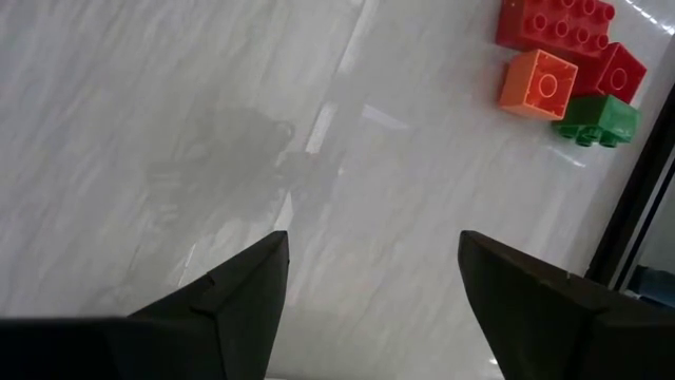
Input: Would a ruler show the smaller orange block at (540, 75) as wider than 6 cm? True or false?
Output: false
Input: Calculate the distance from the red block at (561, 26) to the smaller orange block at (540, 75).
Output: 3.0 cm
Input: Report the depth value at the smaller orange block at (540, 75).
Output: 20.3 cm
